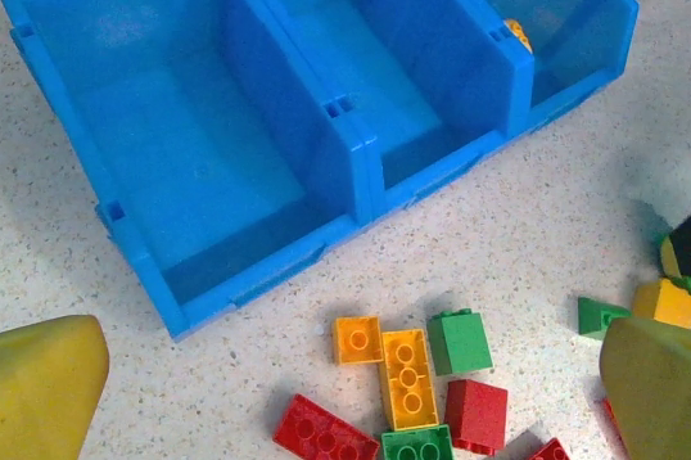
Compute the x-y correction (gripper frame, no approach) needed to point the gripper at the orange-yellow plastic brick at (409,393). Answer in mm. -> 40 right; 225 down
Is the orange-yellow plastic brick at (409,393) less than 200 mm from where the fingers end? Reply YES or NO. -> NO
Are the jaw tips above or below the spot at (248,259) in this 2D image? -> below
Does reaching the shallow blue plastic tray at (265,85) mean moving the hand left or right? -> left
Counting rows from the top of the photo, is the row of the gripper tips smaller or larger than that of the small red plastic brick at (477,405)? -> smaller
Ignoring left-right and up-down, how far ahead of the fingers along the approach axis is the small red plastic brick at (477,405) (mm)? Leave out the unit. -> 160
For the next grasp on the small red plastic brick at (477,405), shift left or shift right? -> right
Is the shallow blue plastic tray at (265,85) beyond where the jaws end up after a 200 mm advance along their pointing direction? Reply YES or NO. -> YES
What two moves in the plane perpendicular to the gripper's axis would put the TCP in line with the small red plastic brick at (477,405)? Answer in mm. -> 87 right; 230 down
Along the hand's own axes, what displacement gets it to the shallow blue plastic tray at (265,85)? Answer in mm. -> 69 left; 53 down; 308 forward
